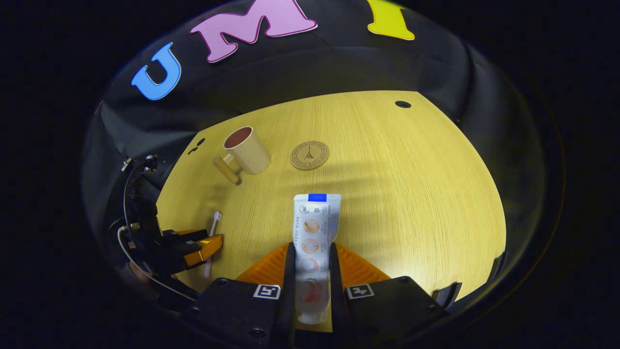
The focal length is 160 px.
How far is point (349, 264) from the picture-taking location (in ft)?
0.321

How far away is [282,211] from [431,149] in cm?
35.5

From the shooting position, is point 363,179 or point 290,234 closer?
point 290,234

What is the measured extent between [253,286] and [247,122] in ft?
2.047

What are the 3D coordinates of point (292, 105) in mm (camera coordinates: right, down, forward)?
(-68, -311, 524)

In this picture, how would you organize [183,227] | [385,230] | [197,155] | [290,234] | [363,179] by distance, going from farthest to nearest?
[197,155] > [183,227] > [363,179] > [290,234] > [385,230]

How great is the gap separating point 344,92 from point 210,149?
0.576 m

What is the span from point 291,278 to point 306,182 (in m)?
0.234

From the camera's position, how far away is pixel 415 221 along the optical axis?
20.1cm

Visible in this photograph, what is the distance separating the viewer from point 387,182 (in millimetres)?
257

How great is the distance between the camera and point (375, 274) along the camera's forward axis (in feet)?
0.260

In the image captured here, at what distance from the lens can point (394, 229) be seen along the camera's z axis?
0.677 ft

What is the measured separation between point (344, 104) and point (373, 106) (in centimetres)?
9.3

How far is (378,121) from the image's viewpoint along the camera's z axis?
1.177 feet

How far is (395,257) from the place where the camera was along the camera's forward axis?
7.06 inches

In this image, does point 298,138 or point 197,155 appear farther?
point 197,155

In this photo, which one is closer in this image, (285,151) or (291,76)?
(285,151)

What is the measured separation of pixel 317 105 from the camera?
0.479 metres

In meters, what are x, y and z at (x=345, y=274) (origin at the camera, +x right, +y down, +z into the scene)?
(0.023, 0.073, 0.085)

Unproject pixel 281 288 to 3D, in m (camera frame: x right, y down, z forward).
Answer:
(-0.017, 0.072, 0.068)

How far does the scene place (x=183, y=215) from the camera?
1.155 feet

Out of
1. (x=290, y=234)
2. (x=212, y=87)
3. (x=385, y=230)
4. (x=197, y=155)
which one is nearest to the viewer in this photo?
(x=385, y=230)

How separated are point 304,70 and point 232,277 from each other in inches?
26.22
